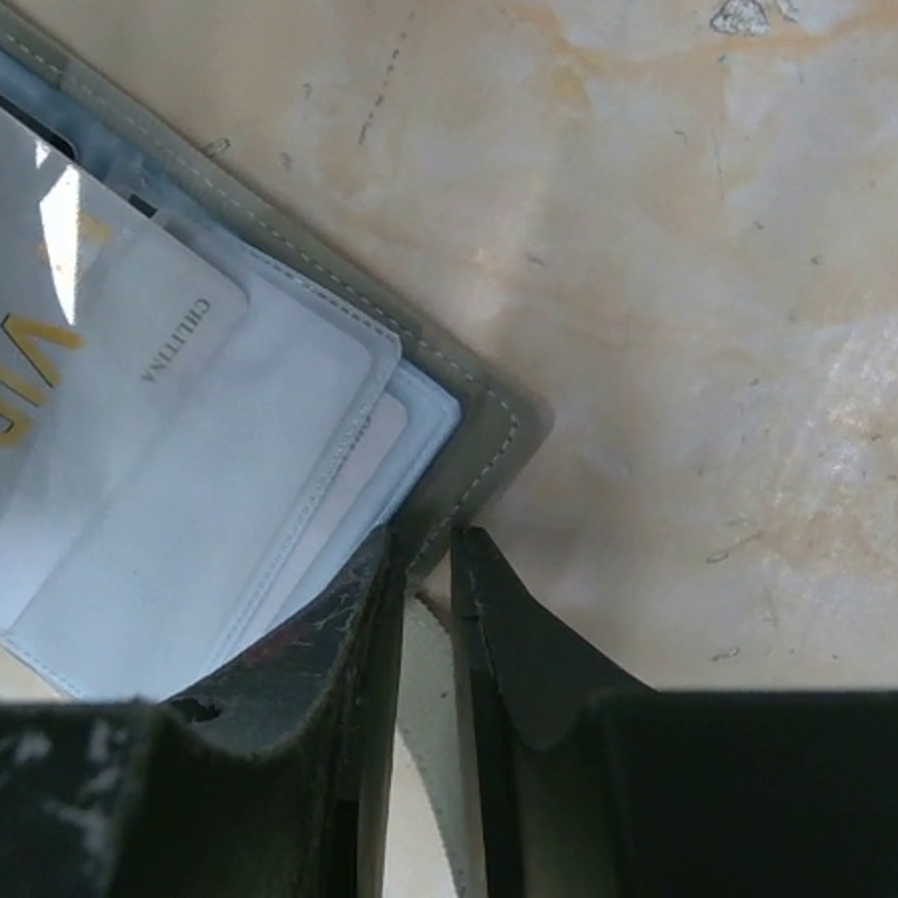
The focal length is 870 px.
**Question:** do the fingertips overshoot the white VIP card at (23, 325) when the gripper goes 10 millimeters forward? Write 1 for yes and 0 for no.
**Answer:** 0

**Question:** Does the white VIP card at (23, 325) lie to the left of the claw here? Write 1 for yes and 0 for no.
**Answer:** 1

